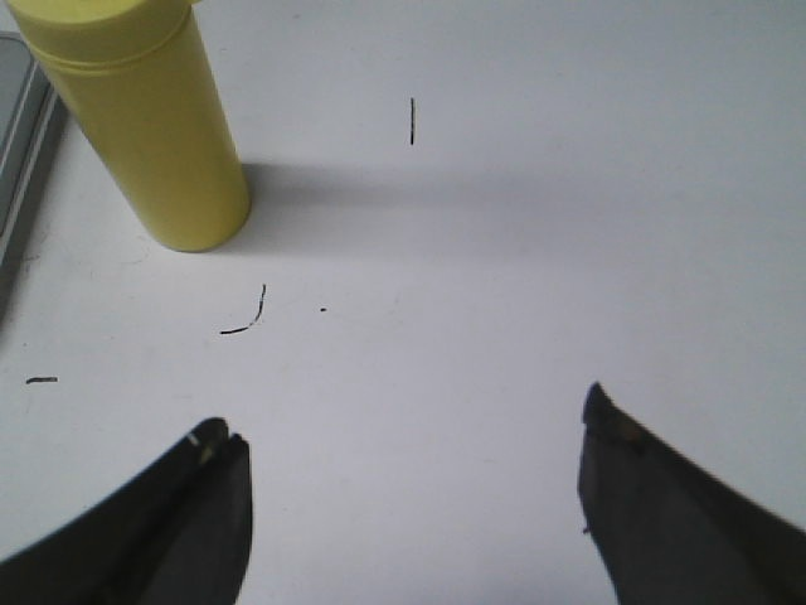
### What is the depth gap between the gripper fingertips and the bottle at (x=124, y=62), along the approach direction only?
5.9 in.

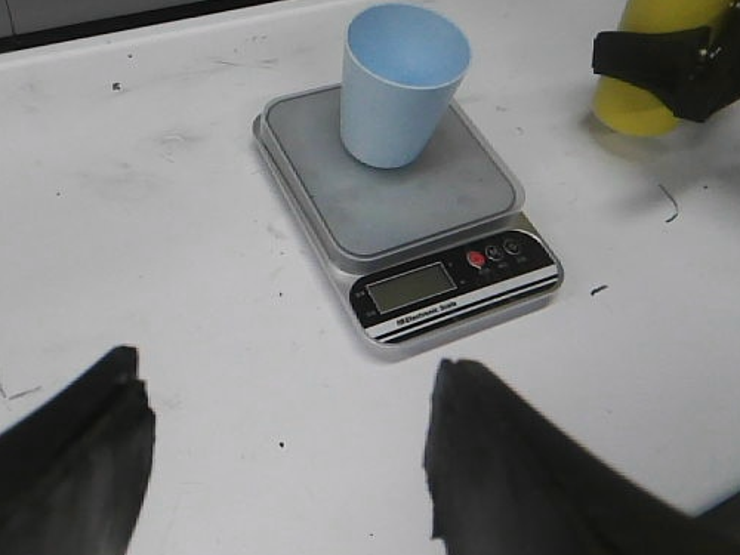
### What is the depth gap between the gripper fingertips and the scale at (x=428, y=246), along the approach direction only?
12.9 in.

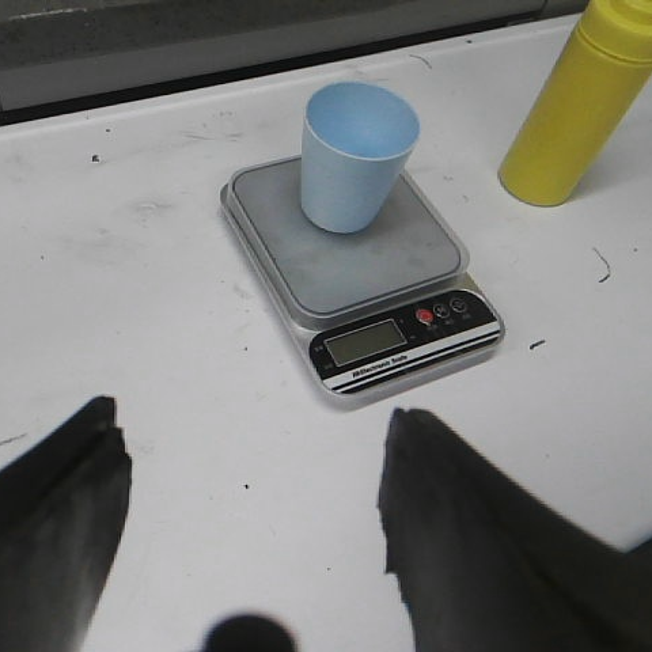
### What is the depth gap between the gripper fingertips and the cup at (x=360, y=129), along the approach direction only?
14.6 in.

